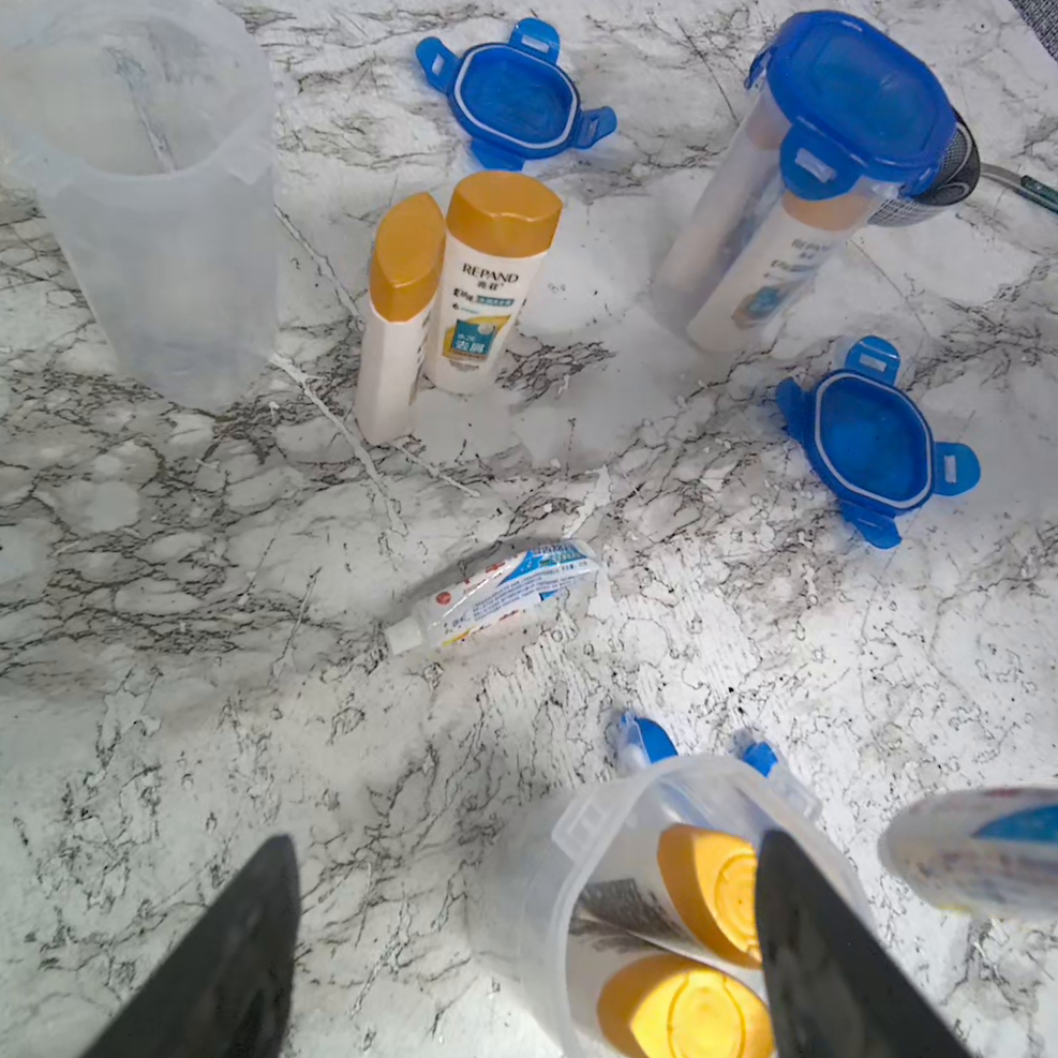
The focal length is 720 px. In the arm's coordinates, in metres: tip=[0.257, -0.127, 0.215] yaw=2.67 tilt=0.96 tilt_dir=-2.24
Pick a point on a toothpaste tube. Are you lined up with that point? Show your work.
Toothpaste tube: pixel (508, 596)
Where the gripper would land if lowered vertically: (374, 850)
Error right in the image ~ 0.050 m
Error up in the image ~ 0.091 m
Image right, in the arm's axes = (cos(yaw), sin(yaw)) = (cos(2.67), sin(2.67)) = (-0.891, 0.454)
Image up, in the arm's axes = (-sin(yaw), cos(yaw)) = (-0.454, -0.891)
Move = error right * image right + error up * image up = 0.050 * (-0.891, 0.454) + 0.091 * (-0.454, -0.891) = (-0.086, -0.058) m
Target = tip + move = (0.257, -0.127) + (-0.086, -0.058) = (0.171, -0.185) m
Distance to move = sqrt((-0.086)**2 + (-0.058)**2) = 0.104 m
Lined up (within 0.02 m)? 0.104 >= 0.02, so no
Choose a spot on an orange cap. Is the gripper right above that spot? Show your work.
Orange cap: pixel (408, 229)
Where the gripper would land if lowered vertically: (374, 850)
Error right in the image ~ -0.013 m, ignoring height (the point only appears right of the landing spot because of the viewpoint)
Error up in the image ~ 0.175 m
Image right, in the arm's axes = (cos(yaw), sin(yaw)) = (cos(2.67), sin(2.67)) = (-0.891, 0.454)
Image up, in the arm's axes = (-sin(yaw), cos(yaw)) = (-0.454, -0.891)
Move = error right * image right + error up * image up = -0.013 * (-0.891, 0.454) + 0.175 * (-0.454, -0.891) = (-0.068, -0.162) m
Target = tip + move = (0.257, -0.127) + (-0.068, -0.162) = (0.189, -0.289) m
Distance to move = sqrt((-0.068)**2 + (-0.162)**2) = 0.176 m
Lined up (within 0.02 m)? 0.176 >= 0.02, so no
